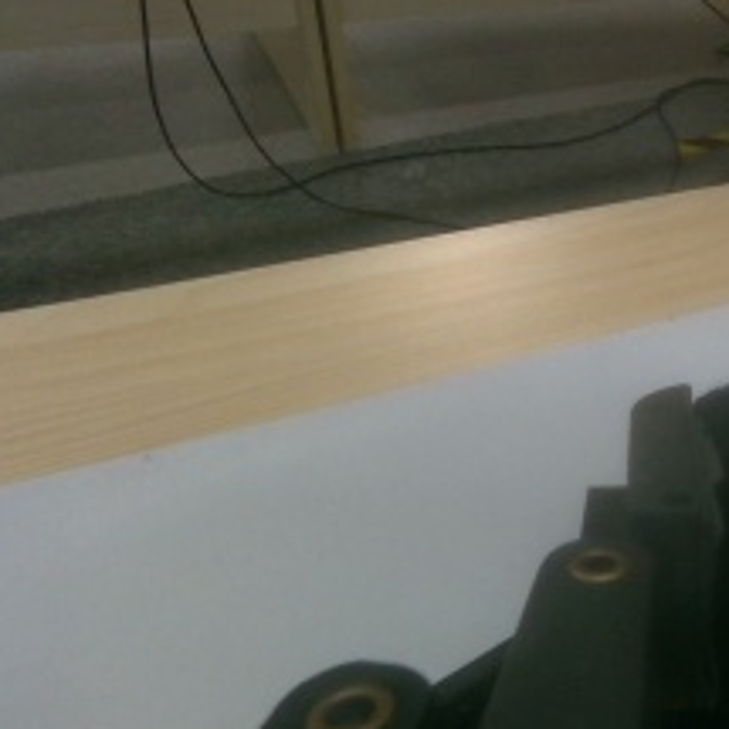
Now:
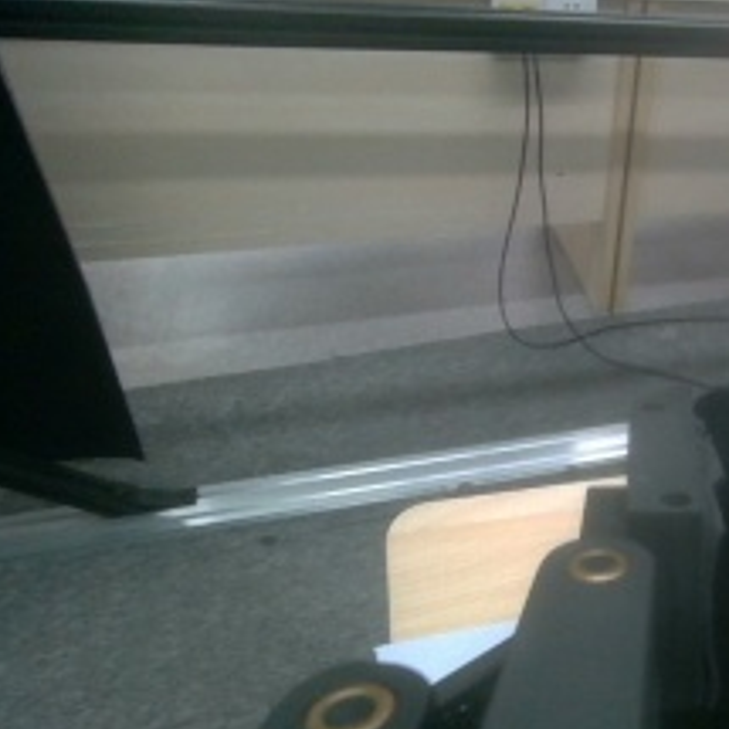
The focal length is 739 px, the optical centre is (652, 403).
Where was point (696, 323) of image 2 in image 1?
[449, 156]
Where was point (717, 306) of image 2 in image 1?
[474, 135]
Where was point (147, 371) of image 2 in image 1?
out of view
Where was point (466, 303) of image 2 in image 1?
[146, 148]
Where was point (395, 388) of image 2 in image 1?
[45, 262]
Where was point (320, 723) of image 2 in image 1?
on the gripper
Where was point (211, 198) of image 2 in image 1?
out of view
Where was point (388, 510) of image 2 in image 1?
hidden
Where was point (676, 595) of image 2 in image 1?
on the gripper
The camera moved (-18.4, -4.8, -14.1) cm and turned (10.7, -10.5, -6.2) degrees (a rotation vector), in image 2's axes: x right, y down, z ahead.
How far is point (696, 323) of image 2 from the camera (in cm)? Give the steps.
In image 1: (449, 156)
Lens distortion: small
Corrected for the turn = (449, 156) rotated by (-10.7, 10.5, 6.2) degrees = (613, 295)
Parallax in x = 613 - 696 = -83 px
Pixels from centre = 613 - 652 = -39 px
Depth = (focal length * move right - pixels from centre * move ahead) / parallax = (739 * (-18.4) - (-39) * (-14.1)) / (-83) = (-13597.6 - 549.9) / (-83) = -14147.5 / (-83) = 170.5 cm
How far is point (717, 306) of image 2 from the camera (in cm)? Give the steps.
In image 1: (474, 135)
Lens distortion: small
Corrected for the turn = (474, 135) rotated by (-10.7, 10.5, 6.2) degrees = (638, 278)
Parallax in x = 638 - 717 = -79 px
Pixels from centre = 638 - 652 = -14 px
Depth = (focal length * move right - pixels from centre * move ahead) / parallax = (739 * (-18.4) - (-14) * (-14.1)) / (-79) = (-13597.6 - 197.4) / (-79) = -13795 / (-79) = 174.6 cm
